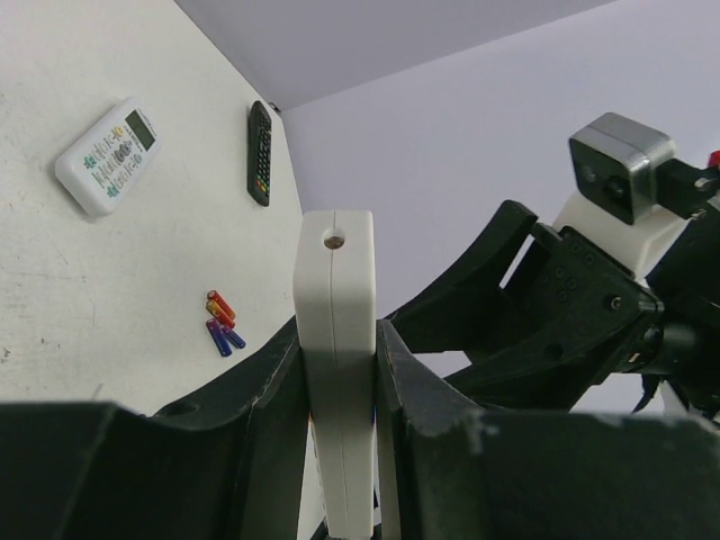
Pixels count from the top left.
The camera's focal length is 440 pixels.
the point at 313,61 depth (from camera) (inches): 32
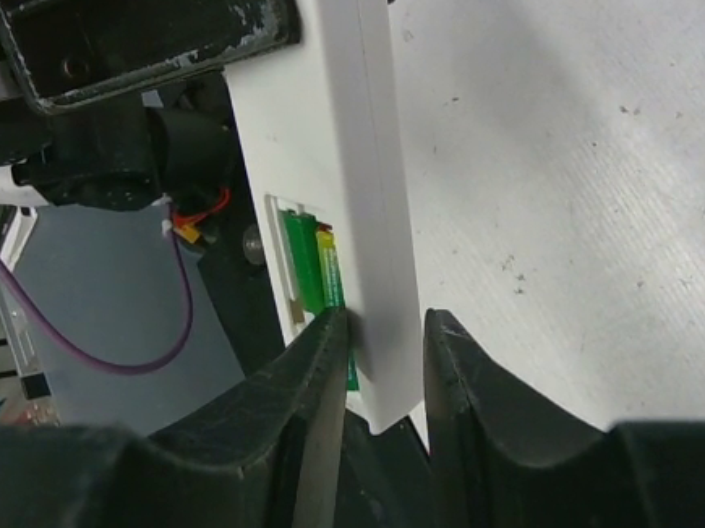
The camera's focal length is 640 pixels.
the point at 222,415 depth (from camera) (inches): 3
